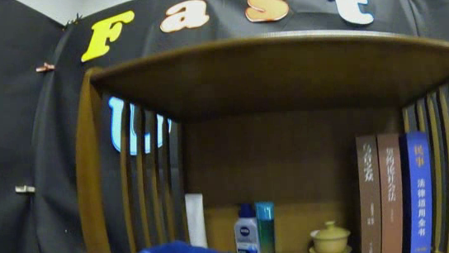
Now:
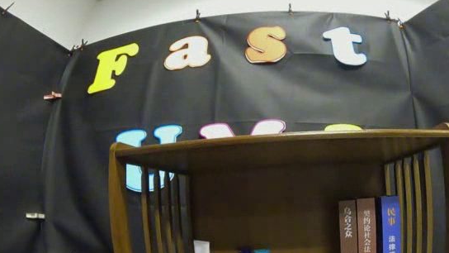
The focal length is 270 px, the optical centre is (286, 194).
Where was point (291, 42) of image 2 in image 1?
[294, 2]
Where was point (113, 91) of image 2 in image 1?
[107, 57]
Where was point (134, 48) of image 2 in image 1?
[129, 15]
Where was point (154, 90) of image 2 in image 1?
[149, 53]
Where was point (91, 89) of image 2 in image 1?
[84, 57]
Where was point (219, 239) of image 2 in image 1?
[214, 195]
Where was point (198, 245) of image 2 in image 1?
[190, 199]
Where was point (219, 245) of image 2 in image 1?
[214, 201]
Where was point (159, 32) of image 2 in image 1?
[156, 0]
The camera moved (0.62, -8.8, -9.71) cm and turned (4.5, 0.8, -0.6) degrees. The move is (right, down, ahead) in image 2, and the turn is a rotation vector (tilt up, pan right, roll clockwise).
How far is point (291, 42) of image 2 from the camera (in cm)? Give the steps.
Same point in image 1: (294, 2)
Lens distortion: too large to triangulate
Depth by eye: about 108.2 cm
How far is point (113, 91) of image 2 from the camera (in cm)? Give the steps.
Same point in image 1: (107, 57)
Lens distortion: too large to triangulate
Depth by eye: about 101.5 cm
